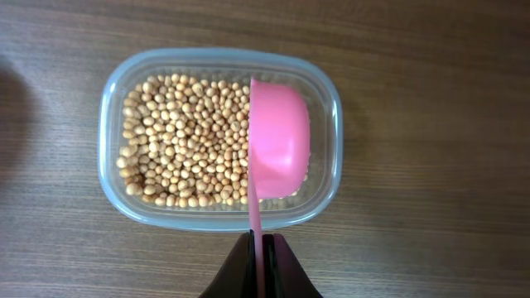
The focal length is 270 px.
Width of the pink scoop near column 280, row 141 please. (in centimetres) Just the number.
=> 3
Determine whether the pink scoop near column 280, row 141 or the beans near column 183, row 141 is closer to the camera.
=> pink scoop
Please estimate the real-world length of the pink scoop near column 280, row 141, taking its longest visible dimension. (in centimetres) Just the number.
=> 6
